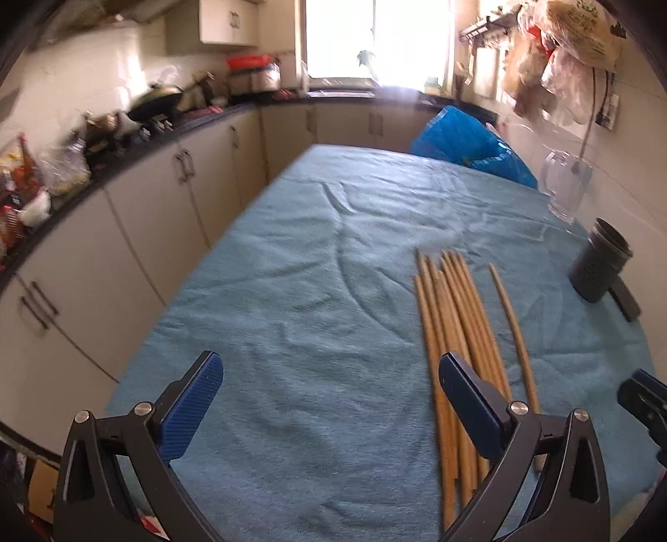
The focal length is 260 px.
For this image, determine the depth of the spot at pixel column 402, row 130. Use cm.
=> 126.0 cm
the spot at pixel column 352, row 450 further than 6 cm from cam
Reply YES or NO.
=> YES
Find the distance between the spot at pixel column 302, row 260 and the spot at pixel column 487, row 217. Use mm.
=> 310 mm
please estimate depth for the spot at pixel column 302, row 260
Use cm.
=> 27.0 cm
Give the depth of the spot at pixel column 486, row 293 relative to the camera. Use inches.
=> 9.5 in
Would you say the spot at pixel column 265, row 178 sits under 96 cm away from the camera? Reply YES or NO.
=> NO
